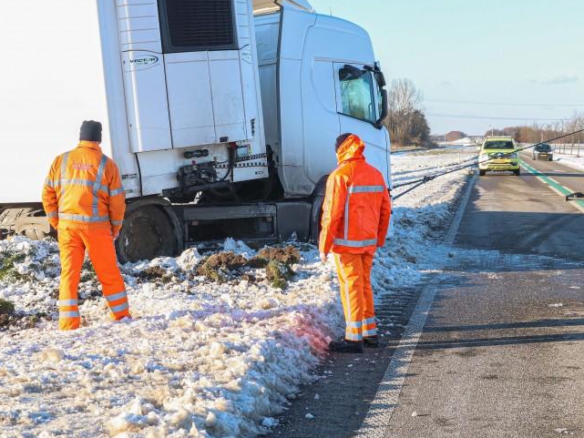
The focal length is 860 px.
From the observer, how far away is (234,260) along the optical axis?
10.5 meters

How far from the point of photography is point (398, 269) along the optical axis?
11147 mm

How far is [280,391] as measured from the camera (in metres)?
5.83

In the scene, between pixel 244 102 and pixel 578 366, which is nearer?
pixel 578 366

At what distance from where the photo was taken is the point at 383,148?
47.8ft

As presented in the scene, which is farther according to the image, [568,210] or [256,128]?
[568,210]

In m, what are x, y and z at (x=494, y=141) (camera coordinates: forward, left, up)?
(42.49, -9.69, 3.75)

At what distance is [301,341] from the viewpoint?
6982 millimetres

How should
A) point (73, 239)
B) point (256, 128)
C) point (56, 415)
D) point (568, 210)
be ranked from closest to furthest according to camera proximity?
point (56, 415) < point (73, 239) < point (256, 128) < point (568, 210)

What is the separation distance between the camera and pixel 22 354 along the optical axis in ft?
20.8

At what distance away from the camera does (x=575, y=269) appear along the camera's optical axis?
1175cm

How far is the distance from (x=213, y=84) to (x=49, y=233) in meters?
2.89

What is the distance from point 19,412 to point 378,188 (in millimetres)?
3686

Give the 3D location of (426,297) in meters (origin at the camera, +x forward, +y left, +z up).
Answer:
(9.68, -1.48, -0.87)

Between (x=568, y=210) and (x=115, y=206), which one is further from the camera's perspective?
(x=568, y=210)

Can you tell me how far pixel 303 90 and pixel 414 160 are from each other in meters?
53.8

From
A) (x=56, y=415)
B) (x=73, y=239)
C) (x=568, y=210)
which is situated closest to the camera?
(x=56, y=415)

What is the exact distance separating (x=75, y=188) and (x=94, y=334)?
1411 millimetres

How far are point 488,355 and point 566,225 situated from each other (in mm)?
11391

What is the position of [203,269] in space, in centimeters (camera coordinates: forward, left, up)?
(1015, 105, -60)

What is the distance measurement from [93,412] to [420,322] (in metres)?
4.08

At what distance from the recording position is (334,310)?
333 inches

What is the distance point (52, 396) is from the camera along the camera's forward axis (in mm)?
5294
